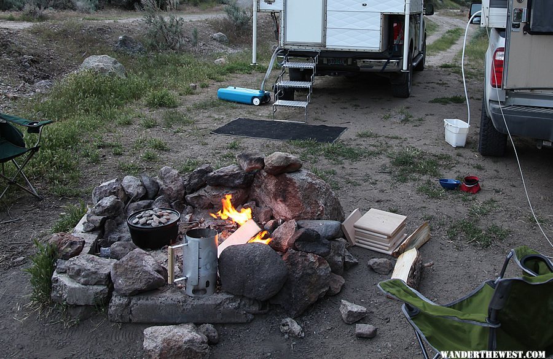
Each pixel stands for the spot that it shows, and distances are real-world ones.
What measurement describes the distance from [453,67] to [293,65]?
662 cm

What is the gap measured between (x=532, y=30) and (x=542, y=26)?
0.31 feet

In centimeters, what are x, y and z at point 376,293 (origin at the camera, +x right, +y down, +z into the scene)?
(68, 77, 373)

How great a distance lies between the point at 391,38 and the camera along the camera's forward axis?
8.90 m

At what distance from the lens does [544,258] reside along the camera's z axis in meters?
2.57

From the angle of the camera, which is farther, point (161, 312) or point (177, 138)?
point (177, 138)

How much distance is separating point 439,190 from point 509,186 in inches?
31.1

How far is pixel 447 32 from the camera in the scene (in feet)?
86.2

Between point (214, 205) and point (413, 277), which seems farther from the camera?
point (214, 205)

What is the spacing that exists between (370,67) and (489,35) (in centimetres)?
296

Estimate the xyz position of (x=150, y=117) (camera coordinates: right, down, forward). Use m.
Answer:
(-1.88, -0.93, 8.20)

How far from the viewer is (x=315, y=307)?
355 cm

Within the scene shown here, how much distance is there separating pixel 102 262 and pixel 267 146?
3606mm

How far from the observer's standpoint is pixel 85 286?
3.46m

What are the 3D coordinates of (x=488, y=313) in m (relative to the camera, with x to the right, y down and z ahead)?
(0.89, 0.56, 2.31)

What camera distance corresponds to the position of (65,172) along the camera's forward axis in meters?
5.92

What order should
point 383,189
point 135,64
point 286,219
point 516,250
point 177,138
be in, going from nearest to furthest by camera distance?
point 516,250 → point 286,219 → point 383,189 → point 177,138 → point 135,64

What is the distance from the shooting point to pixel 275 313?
3.49 metres

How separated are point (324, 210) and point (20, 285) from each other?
7.38 ft

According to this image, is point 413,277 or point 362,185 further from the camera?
point 362,185

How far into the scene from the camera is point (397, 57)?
886 cm

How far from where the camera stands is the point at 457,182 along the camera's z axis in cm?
551

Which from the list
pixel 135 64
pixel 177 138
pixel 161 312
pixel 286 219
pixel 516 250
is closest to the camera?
pixel 516 250
